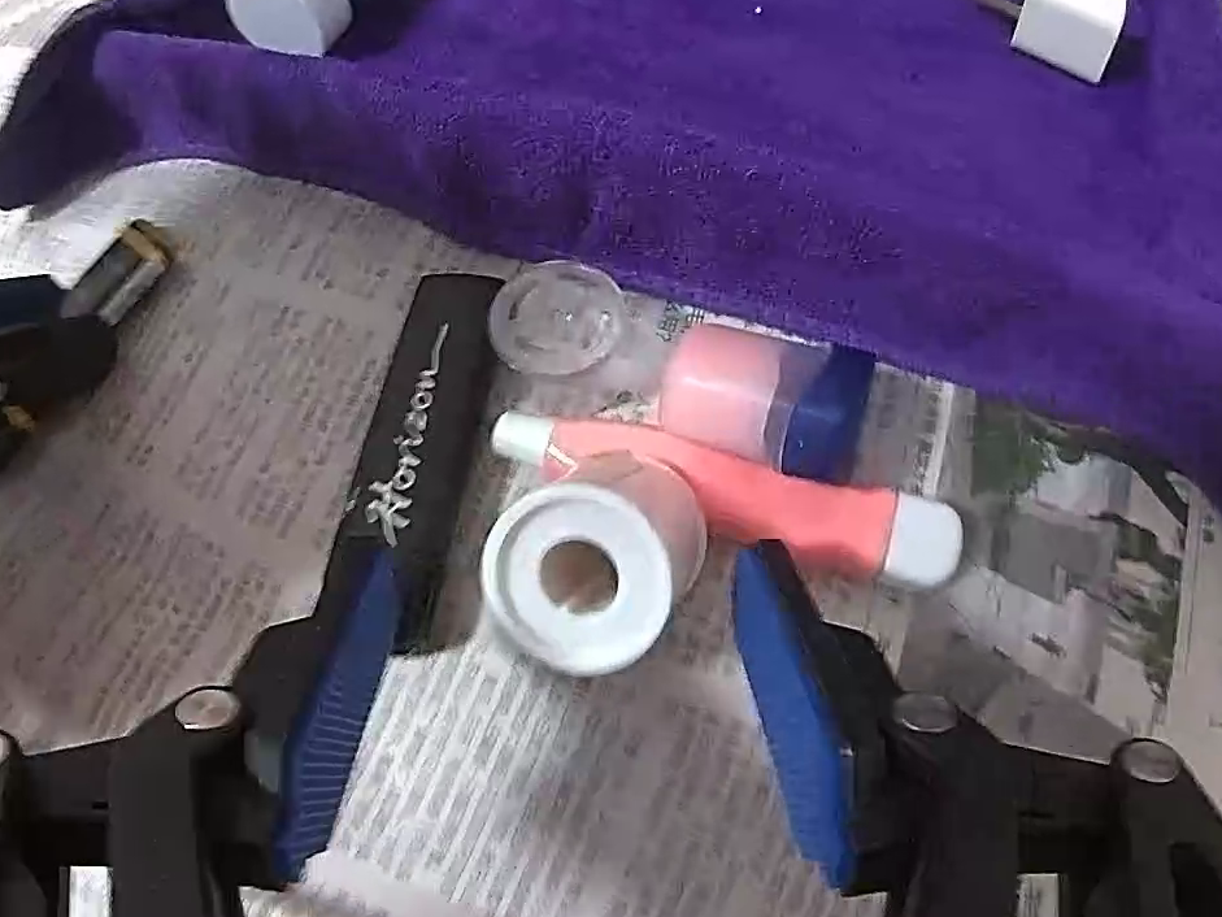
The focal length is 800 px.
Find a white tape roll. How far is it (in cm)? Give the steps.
Location: (588, 561)
Endpoints: (508, 509), (671, 606)
Apparent size = √((671 - 508)² + (606 - 509)²) = 190 px
Actual size ≈ 2.7 cm
Distance = focal length · actual size / apparent size = 800 · 2.7 / 190 = 11.4 cm
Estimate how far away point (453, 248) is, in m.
0.184
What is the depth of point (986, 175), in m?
0.171
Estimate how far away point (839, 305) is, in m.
0.147
